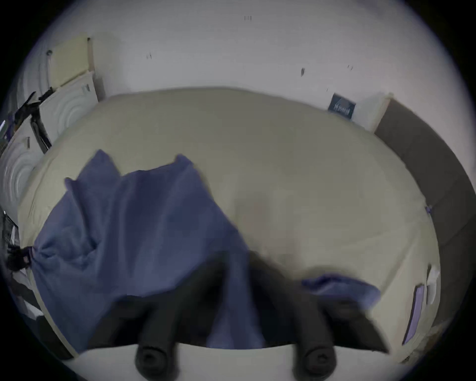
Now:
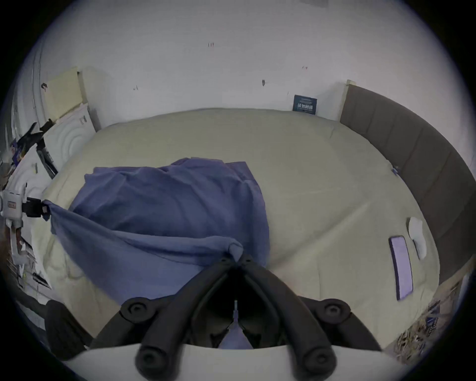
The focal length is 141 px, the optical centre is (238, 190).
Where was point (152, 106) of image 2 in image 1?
[165, 78]
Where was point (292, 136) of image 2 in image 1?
[340, 145]
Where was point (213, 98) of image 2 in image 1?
[239, 77]
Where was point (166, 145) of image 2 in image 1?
[174, 127]
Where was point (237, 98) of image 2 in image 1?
[269, 83]
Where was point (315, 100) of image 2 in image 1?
[354, 104]
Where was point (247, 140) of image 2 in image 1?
[291, 139]
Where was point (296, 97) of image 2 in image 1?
[335, 96]
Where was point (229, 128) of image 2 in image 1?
[264, 117]
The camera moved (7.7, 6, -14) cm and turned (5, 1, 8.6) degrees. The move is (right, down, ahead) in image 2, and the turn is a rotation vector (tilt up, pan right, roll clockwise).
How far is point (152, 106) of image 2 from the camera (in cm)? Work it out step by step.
Same point in image 1: (165, 78)
Lens distortion: too large to triangulate
Estimated depth ≈ 83.8 cm
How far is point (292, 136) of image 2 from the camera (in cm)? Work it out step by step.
Same point in image 1: (340, 145)
Lens distortion: too large to triangulate
Estimated depth ≈ 51.1 cm
